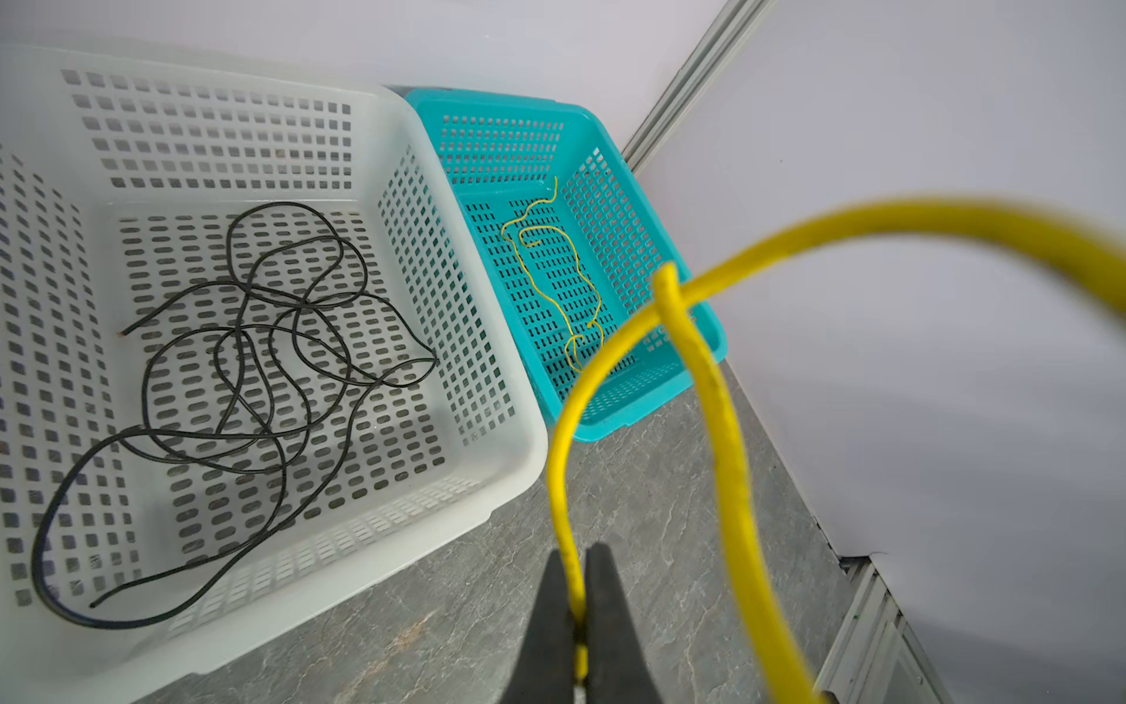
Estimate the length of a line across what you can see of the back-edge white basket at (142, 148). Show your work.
Real span ≈ 35.5 cm
Edge pixels: (273, 68), (273, 636)
Span in pixels = 636 − 68 = 568 px
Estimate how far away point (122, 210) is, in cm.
30.1
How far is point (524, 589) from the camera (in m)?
0.35
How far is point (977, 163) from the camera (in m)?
0.42
